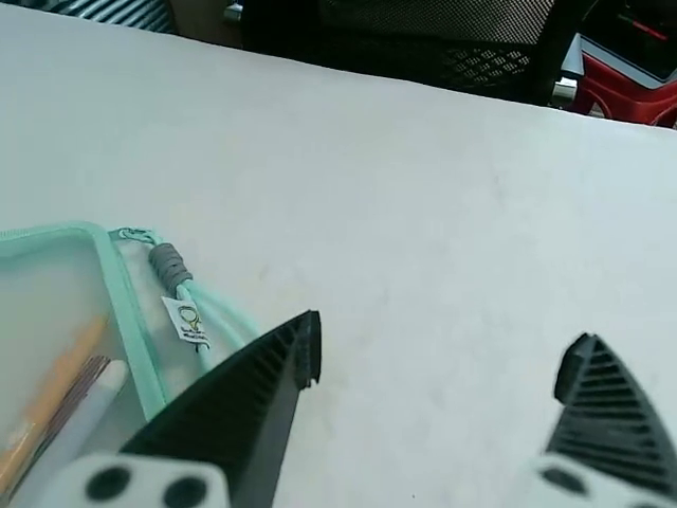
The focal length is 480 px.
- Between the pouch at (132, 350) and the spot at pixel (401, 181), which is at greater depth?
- The spot at pixel (401, 181).
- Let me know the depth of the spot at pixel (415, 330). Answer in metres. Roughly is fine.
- 0.27 m.
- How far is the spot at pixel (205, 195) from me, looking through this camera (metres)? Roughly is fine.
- 0.34 m.
